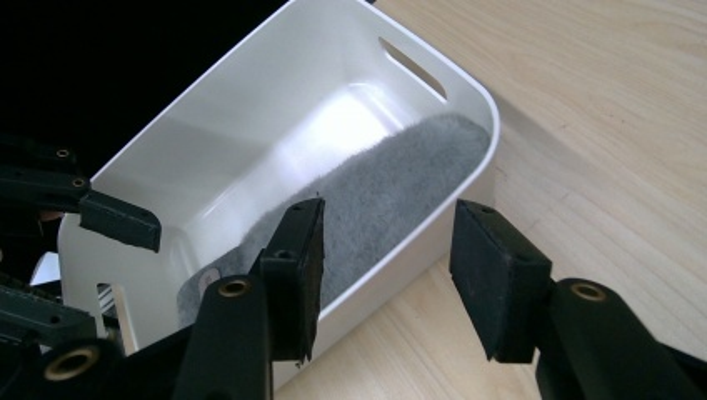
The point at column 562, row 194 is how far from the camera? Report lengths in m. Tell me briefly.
0.236m, roughly.
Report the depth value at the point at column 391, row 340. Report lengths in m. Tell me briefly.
About 0.242m from the camera.
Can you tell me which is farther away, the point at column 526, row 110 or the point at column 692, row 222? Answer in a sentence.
My answer is the point at column 526, row 110.
